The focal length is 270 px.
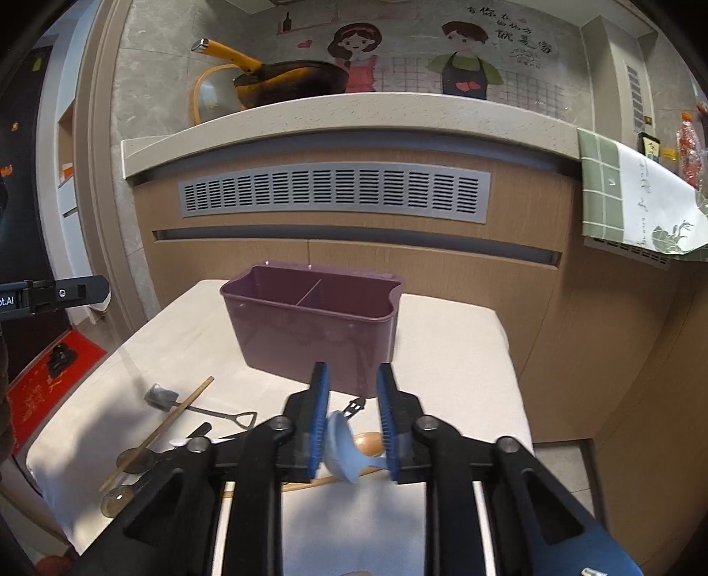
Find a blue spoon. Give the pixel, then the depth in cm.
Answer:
(343,448), 10.4 cm

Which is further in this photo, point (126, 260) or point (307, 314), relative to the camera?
point (126, 260)

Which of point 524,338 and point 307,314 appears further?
point 524,338

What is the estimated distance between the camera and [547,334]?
42.1 cm

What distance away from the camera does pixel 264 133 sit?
0.36 m

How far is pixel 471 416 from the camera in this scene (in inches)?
9.63

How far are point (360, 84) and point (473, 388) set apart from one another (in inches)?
38.45

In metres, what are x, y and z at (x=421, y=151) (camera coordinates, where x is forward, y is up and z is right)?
(0.347, 0.217, 0.101)

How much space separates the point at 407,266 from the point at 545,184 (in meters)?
0.27

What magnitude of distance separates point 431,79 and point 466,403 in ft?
3.16

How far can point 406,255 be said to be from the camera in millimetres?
430

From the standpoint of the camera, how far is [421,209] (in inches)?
15.27

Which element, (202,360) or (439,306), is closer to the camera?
(202,360)

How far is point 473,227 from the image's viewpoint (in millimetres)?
379

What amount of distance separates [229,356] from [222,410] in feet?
0.30

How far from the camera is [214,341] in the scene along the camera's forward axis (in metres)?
0.36

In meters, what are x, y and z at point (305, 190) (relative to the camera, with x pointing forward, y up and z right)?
(0.416, 0.180, -0.077)

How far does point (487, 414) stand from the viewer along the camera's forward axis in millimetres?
244
